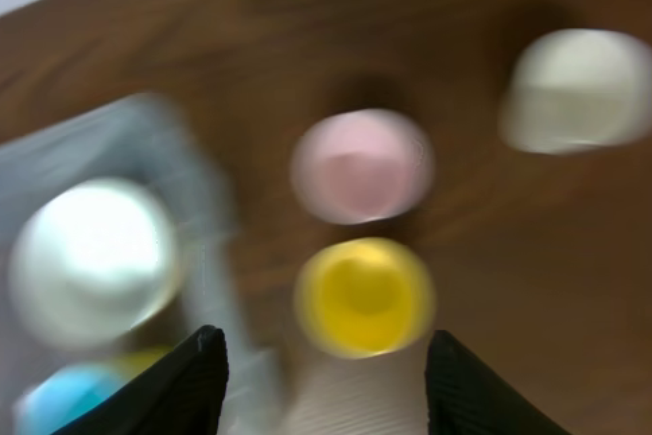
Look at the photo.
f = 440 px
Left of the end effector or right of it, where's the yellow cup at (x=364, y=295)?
right
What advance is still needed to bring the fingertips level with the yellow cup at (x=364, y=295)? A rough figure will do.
189mm
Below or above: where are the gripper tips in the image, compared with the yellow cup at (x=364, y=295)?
below
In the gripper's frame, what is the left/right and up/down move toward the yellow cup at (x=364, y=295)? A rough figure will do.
30mm right / 120mm down
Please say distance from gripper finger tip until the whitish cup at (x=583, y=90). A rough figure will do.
315mm
